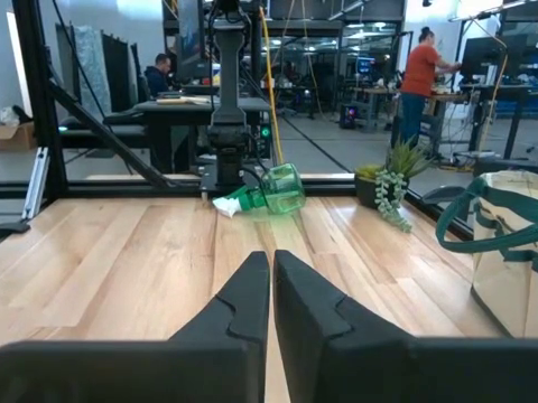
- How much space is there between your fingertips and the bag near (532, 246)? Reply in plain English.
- Around 0.30 m to the bag.
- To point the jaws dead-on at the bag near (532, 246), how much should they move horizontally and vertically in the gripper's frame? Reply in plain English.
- Move the gripper 0.23 m right and 0.08 m down.
